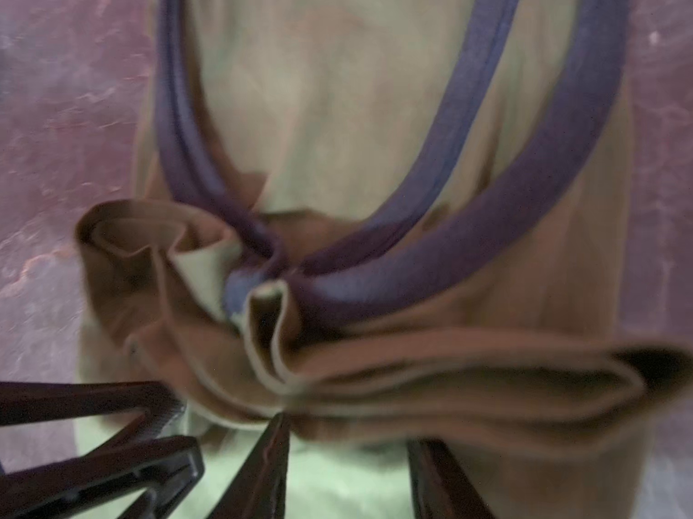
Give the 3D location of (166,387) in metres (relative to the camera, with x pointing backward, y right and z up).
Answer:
(-0.137, -0.080, -0.054)

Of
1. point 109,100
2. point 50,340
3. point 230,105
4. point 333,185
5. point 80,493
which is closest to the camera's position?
point 80,493

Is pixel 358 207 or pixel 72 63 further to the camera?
pixel 72 63

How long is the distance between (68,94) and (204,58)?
14.2 cm

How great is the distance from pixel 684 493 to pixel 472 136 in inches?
4.83

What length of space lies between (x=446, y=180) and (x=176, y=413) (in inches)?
5.96

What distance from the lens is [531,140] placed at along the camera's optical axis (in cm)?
10.2

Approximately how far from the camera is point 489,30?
11.1cm

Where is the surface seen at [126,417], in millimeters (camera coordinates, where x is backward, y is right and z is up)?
(-134, -96, -65)

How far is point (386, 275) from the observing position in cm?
10.7

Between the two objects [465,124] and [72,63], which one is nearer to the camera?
[465,124]

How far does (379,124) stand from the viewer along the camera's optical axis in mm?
129

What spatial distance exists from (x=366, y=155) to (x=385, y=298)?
59 millimetres

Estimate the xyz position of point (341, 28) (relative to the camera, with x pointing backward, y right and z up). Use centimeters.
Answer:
(-13.6, -0.2, 9.6)

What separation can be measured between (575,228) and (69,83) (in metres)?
0.326

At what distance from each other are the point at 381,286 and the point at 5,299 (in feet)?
1.098

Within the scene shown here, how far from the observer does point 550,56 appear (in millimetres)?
104

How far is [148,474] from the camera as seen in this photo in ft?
0.335

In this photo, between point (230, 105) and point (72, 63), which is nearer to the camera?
point (230, 105)

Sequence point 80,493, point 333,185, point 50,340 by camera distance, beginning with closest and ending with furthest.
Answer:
1. point 80,493
2. point 333,185
3. point 50,340

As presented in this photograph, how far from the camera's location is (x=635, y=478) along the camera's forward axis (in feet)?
0.310

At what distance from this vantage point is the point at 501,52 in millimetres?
109

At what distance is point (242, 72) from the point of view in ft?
0.510
